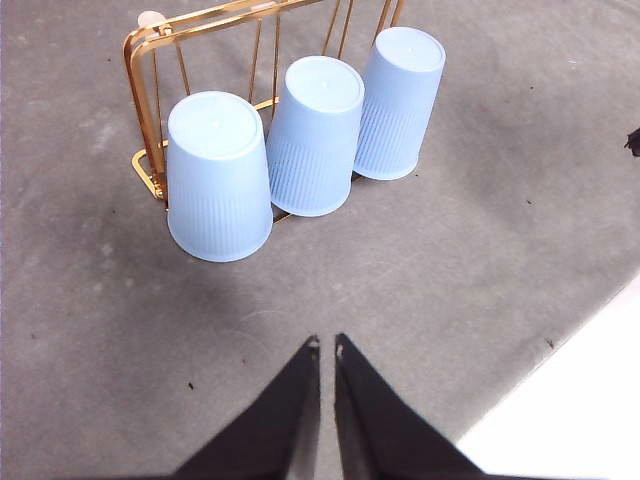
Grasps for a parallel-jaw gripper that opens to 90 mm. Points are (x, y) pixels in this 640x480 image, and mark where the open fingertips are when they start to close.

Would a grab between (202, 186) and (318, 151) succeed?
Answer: No

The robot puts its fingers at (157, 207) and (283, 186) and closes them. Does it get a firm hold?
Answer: No

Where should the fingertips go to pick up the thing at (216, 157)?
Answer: [[149, 165], [280, 166]]

